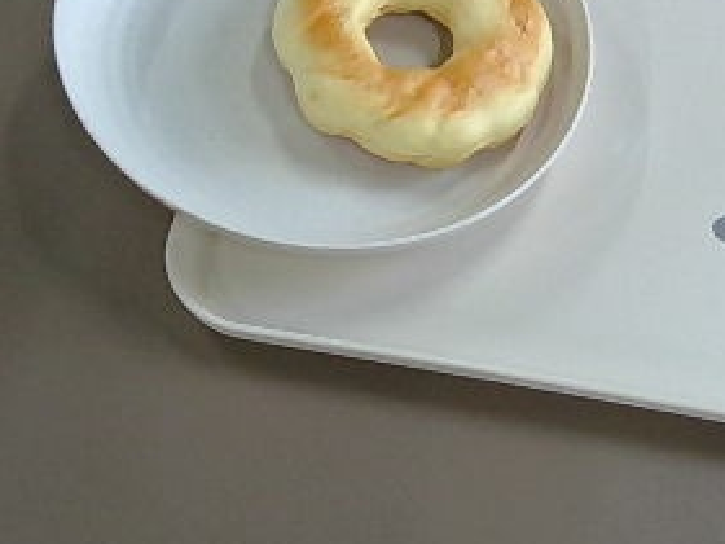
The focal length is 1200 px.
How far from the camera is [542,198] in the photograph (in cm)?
43.9

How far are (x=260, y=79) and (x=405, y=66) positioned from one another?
5.6 cm

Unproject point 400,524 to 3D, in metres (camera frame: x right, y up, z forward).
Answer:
(0.012, -0.080, 0.379)

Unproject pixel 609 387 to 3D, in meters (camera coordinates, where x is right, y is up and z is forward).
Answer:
(0.081, -0.038, 0.395)

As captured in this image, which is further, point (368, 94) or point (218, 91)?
point (218, 91)

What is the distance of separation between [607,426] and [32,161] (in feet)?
0.77

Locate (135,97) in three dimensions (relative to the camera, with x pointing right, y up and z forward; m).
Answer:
(-0.084, 0.065, 0.444)

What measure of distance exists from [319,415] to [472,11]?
6.44 inches

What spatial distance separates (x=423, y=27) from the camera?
18.34 inches

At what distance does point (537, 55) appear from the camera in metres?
0.44

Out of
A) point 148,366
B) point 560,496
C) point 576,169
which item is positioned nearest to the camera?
point 560,496

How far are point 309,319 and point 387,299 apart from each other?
2.8cm

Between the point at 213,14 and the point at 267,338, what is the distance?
142 mm

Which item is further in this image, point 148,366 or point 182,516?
point 148,366

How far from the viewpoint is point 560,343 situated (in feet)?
1.34

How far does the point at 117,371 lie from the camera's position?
41.1 centimetres

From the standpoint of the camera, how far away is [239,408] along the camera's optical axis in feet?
1.32

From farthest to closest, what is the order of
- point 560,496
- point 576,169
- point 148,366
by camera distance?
point 576,169, point 148,366, point 560,496

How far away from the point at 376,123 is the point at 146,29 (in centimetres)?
10.4

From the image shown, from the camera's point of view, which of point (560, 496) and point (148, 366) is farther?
point (148, 366)

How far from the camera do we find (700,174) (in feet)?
1.45

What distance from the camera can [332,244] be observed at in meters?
0.39

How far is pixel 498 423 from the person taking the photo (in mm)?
396
